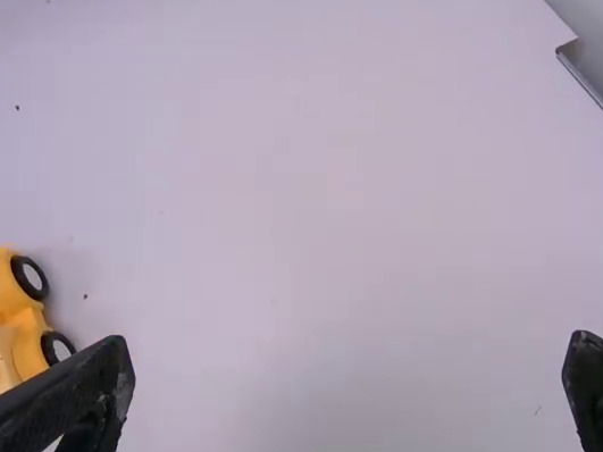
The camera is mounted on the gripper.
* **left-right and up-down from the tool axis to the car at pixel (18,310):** left 6.8 inches, down 3.2 inches
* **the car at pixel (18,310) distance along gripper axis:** 4.3 inches
